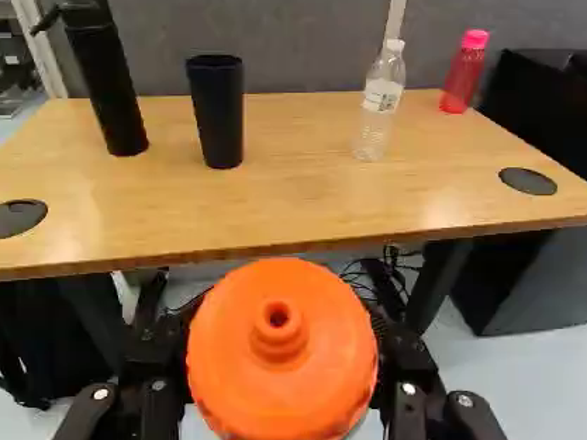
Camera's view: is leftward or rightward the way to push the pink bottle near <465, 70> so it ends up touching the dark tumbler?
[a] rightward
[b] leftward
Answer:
[b] leftward
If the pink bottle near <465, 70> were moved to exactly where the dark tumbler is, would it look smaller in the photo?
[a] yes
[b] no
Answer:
[b] no
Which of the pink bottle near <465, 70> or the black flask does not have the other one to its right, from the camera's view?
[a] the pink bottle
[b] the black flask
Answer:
[a] the pink bottle
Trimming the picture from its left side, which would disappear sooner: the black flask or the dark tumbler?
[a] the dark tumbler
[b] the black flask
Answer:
[b] the black flask
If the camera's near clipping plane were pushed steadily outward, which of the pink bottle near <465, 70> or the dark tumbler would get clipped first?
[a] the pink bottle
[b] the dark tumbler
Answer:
[b] the dark tumbler
